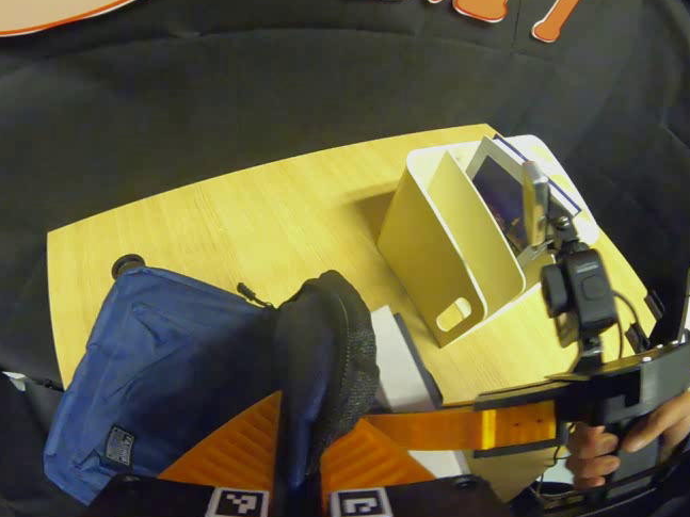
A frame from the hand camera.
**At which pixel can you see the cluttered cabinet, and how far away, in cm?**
I can't answer that: there isn't a cluttered cabinet in the photo.

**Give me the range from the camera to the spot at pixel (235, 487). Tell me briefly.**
6.7 cm.

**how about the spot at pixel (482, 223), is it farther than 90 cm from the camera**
no

